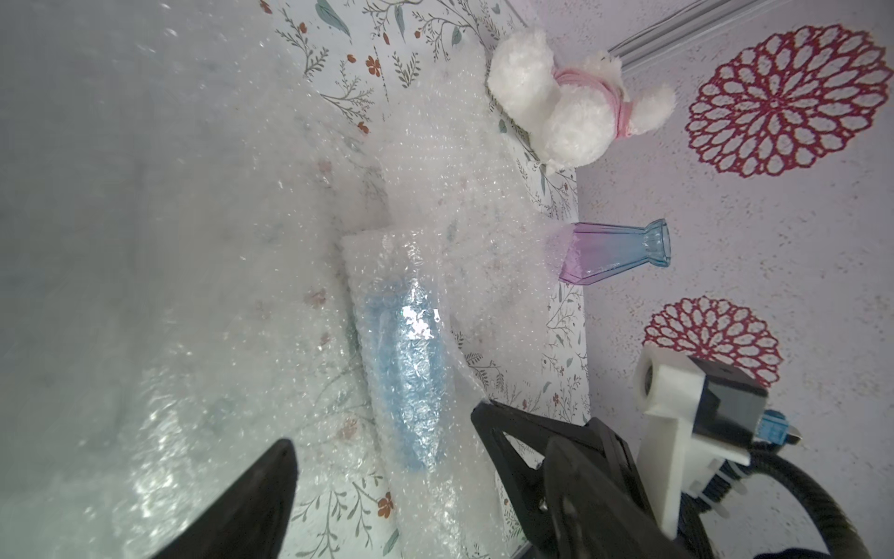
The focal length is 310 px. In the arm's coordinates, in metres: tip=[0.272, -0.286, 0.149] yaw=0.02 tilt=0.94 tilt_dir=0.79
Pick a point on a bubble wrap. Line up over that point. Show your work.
Bubble wrap: pixel (426, 392)
Where the gripper would land: (267, 387)
Error right in the picture ≈ 0.089 m
Error up in the picture ≈ -0.010 m
Picture right, in the arm's axes = (cos(yaw), sin(yaw)) = (cos(0.02), sin(0.02)) = (1.000, 0.020)
Picture up, in the arm's axes = (-sin(yaw), cos(yaw)) = (-0.020, 1.000)
Move = error right · picture right + error up · picture up = 0.089 · (1.000, 0.020) + (-0.010) · (-0.020, 1.000) = (0.089, -0.008) m
Goal = tip + move = (0.272, -0.286) + (0.089, -0.008) = (0.361, -0.294) m
Length of the move = √(0.089² + (-0.008)²) = 0.089 m
Lined up already (within 0.02 m)? 0.089 ≥ 0.02, so no
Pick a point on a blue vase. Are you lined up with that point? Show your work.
Blue vase: pixel (610, 249)
Where the gripper would land: (267, 387)
Error right in the picture ≈ 0.410 m
Error up in the picture ≈ 0.127 m
Picture right, in the arm's axes = (cos(yaw), sin(yaw)) = (cos(0.02), sin(0.02)) = (1.000, 0.020)
Picture up, in the arm's axes = (-sin(yaw), cos(yaw)) = (-0.020, 1.000)
Move = error right · picture right + error up · picture up = 0.410 · (1.000, 0.020) + 0.127 · (-0.020, 1.000) = (0.407, 0.135) m
Goal = tip + move = (0.272, -0.286) + (0.407, 0.135) = (0.679, -0.151) m
Length of the move = √(0.407² + 0.135²) = 0.429 m
Lined up (within 0.02 m)? 0.429 ≥ 0.02, so no
